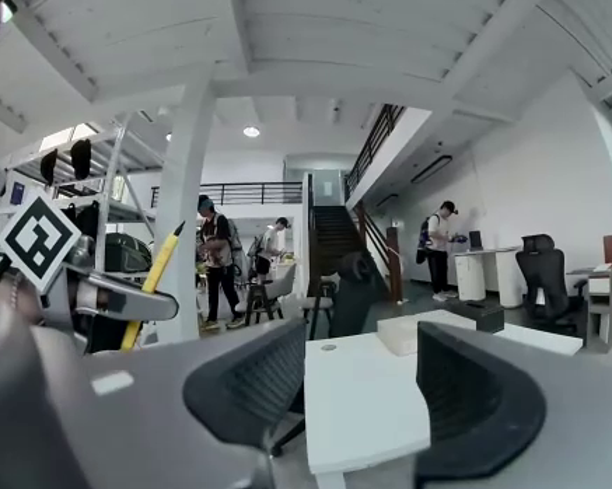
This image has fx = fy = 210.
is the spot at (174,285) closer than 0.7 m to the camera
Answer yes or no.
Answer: no
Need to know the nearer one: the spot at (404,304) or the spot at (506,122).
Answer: the spot at (506,122)
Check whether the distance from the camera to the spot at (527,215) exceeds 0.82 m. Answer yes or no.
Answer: yes
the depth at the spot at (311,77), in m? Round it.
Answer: 1.6 m
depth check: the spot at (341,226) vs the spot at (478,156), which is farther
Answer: the spot at (341,226)
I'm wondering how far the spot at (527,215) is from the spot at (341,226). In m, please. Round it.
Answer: 4.3 m
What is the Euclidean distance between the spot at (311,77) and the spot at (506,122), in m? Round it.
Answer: 2.7 m
